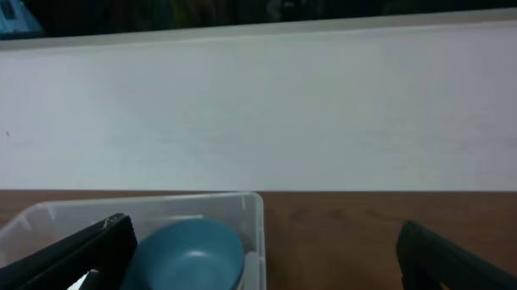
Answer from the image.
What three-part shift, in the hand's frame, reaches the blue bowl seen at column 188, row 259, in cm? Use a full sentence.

To land the fingertips on the blue bowl seen at column 188, row 259, translate the gripper 12.0cm to the left, 28.8cm down and 25.0cm forward.

